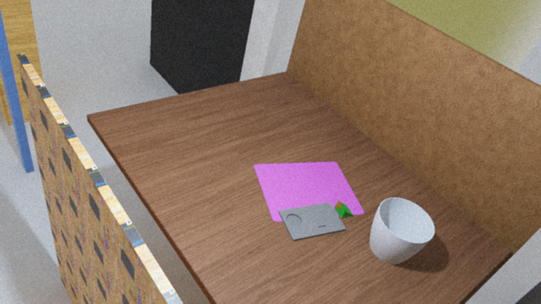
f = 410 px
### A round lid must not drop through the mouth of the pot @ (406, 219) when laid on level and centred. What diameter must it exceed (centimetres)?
15

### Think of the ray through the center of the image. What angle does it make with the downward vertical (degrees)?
51

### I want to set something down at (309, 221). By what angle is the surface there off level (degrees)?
0

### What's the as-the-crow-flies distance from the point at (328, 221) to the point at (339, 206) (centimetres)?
6

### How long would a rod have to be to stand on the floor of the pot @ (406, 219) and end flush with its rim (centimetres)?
12

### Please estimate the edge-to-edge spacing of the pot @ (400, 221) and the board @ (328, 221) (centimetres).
7

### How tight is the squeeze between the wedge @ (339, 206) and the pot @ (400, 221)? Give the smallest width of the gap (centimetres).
8

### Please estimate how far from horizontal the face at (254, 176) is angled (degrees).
1

